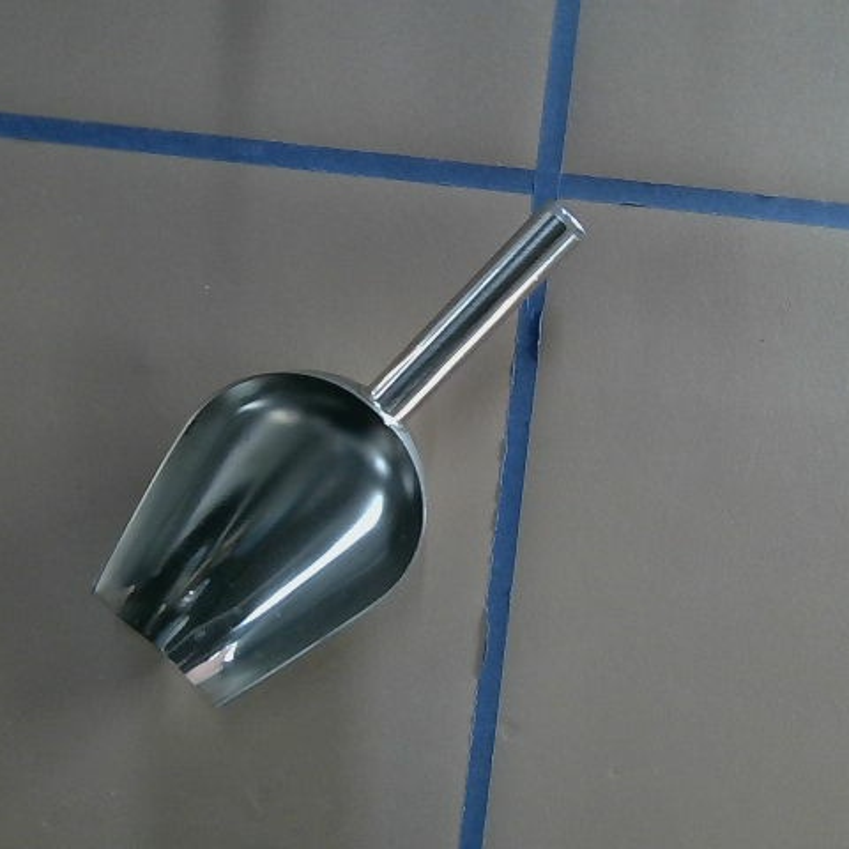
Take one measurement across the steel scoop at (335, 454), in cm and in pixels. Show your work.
Actual span ≈ 23.5 cm
Edges: (159, 649), (562, 205)
Span in the image = √((562 − 159)² + (649 − 205)²) = 600 px
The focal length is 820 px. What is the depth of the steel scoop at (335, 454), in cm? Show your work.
Distance from the camera = focal length × actual span ÷ span in the image = 820 × 23.5 ÷ 600 = 32.1 cm
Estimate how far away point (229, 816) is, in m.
0.351
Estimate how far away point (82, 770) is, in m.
0.350
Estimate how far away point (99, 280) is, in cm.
33.6
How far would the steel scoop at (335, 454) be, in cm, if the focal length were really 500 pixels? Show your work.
Distance from the camera = focal length × actual span ÷ span in the image = 500 × 23.5 ÷ 600 = 19.6 cm
